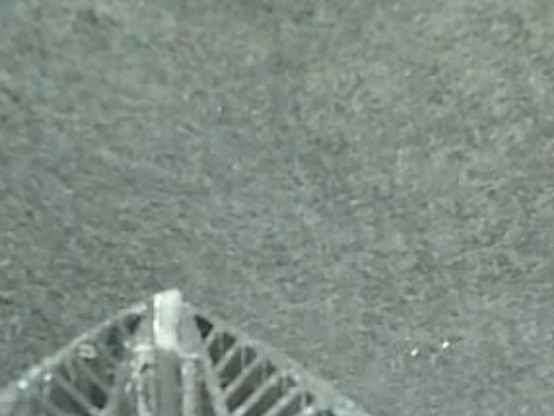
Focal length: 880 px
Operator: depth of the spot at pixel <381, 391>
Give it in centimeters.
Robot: It's 13.3 centimeters away.
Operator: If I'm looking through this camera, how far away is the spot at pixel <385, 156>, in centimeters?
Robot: 13.2 centimeters from the camera.
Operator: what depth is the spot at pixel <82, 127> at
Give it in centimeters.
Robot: That's 12.7 centimeters.
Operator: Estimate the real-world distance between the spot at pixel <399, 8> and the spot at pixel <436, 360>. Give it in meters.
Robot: roughly 0.053 meters
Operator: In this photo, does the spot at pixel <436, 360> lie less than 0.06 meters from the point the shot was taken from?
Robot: nope
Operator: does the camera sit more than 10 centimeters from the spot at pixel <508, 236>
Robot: yep
